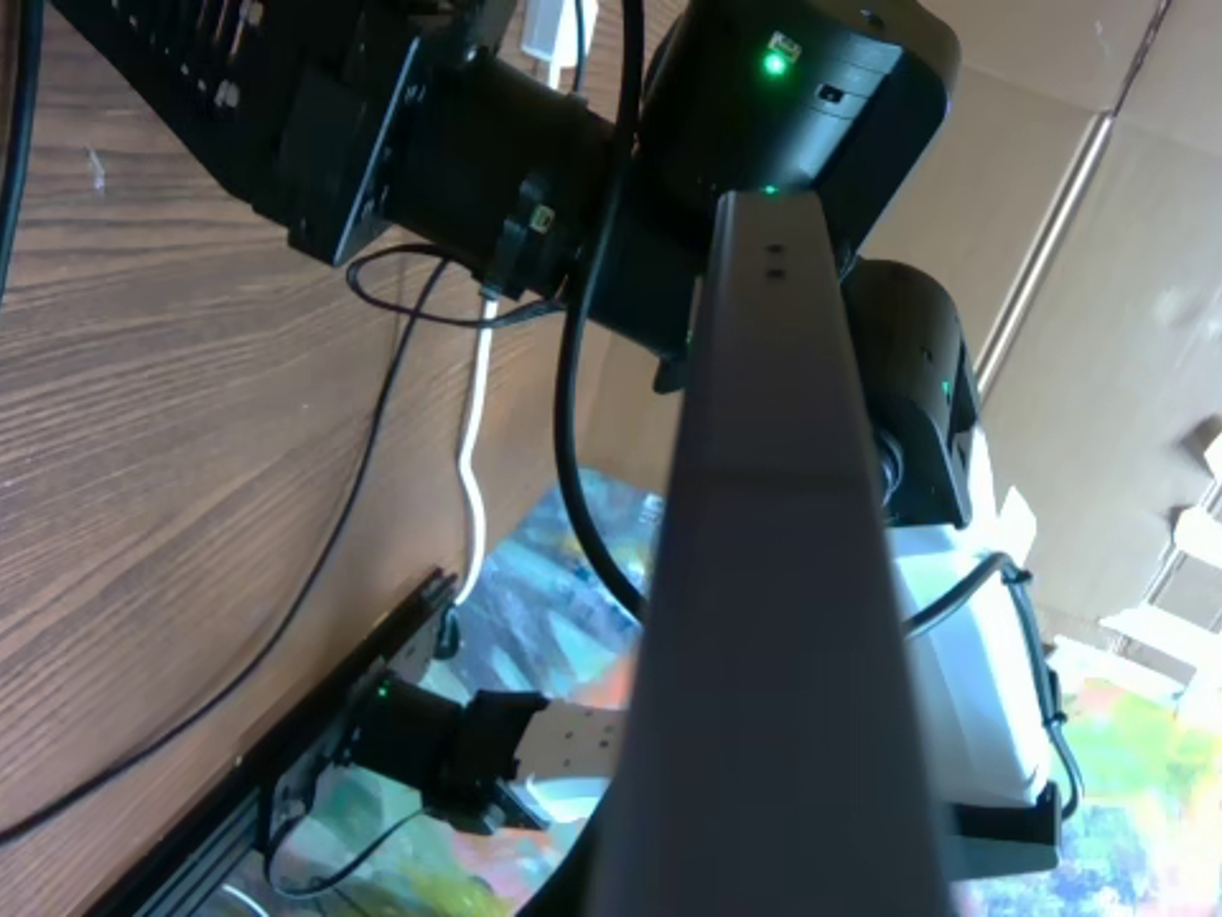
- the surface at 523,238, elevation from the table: 0.14 m
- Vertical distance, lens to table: 0.23 m
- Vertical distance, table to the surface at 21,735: 0.00 m
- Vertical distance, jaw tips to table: 0.23 m
